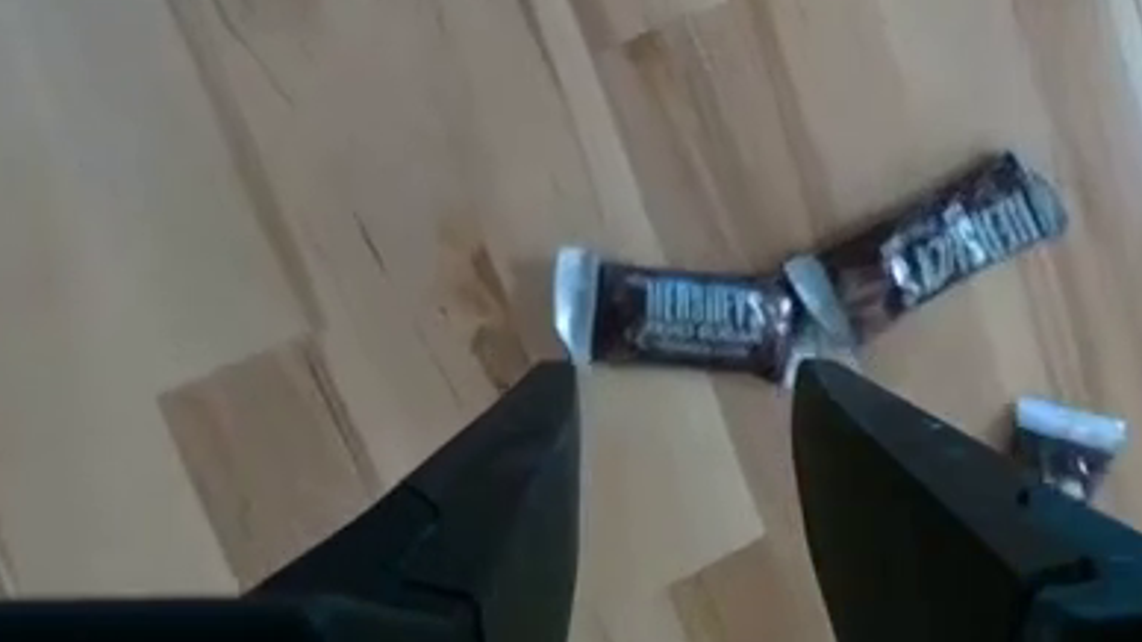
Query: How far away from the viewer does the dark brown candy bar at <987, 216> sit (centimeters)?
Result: The camera is 27.9 cm from the dark brown candy bar at <987, 216>.
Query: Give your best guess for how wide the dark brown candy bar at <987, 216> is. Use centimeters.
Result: Maybe 2.6 cm.
